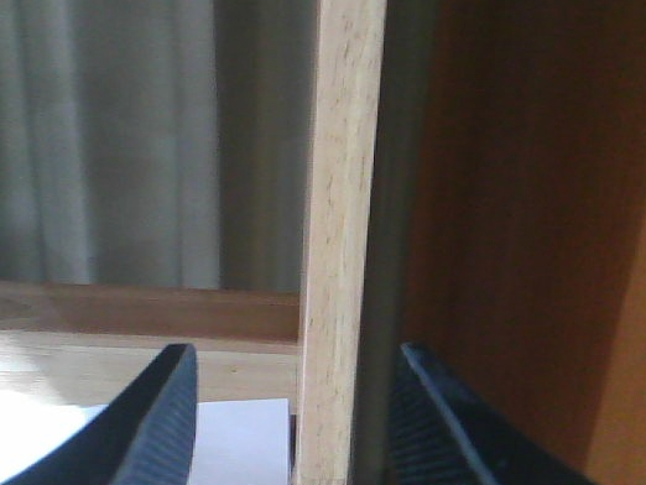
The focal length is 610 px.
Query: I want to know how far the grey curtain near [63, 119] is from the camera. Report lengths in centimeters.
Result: roughly 56.0 cm
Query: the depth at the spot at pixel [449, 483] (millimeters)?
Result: roughly 84 mm
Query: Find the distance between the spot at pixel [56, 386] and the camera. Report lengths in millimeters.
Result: roughly 357 mm
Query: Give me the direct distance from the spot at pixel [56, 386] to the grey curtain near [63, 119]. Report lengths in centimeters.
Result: roughly 29.5 cm
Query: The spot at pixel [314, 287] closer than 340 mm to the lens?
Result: yes
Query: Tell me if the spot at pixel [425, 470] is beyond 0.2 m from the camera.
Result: no
